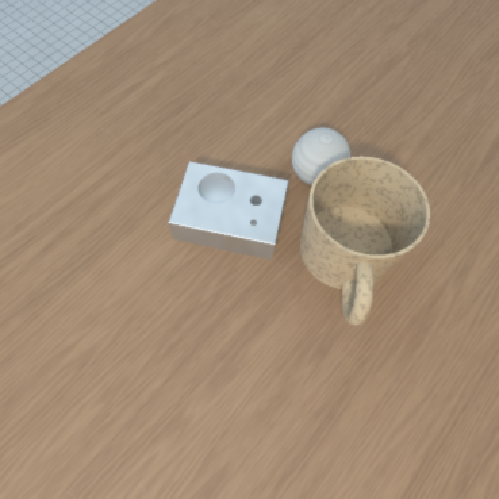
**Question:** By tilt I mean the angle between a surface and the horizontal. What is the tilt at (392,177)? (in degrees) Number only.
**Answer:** 87

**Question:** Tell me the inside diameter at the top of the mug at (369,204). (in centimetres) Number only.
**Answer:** 6.8

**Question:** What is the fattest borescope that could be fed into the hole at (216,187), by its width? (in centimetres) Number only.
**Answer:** 2.7

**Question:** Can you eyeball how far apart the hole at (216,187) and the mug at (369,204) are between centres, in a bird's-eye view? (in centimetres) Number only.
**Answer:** 10.0

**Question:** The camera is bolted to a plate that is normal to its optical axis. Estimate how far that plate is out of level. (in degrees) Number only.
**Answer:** 27

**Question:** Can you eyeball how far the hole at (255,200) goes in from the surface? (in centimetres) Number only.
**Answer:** 1.0

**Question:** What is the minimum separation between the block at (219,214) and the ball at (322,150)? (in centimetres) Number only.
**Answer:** 1.3

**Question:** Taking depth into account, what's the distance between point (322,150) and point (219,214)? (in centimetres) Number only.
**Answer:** 8.5

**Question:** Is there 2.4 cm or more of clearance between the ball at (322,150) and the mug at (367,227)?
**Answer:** no

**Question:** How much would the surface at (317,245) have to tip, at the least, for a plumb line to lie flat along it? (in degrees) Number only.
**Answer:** 3

